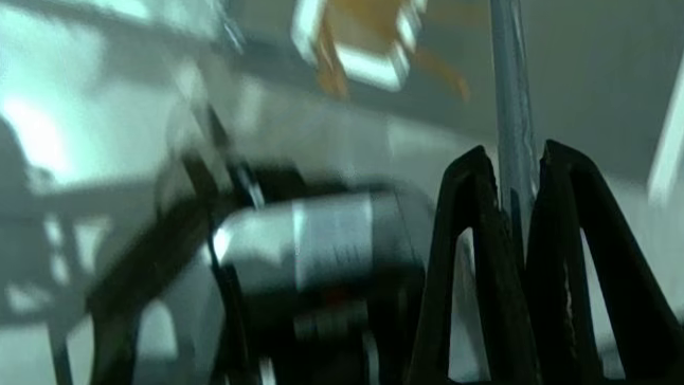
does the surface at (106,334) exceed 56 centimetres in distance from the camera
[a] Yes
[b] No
[a]
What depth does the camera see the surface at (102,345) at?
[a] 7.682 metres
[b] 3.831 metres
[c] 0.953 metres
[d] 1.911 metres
[c]
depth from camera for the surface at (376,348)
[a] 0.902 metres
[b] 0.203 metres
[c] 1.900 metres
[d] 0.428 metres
[a]
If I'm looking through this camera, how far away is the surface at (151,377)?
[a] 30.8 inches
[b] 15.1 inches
[a]
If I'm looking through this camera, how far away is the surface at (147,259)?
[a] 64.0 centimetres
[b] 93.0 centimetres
[b]
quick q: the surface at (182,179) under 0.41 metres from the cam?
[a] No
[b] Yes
[a]
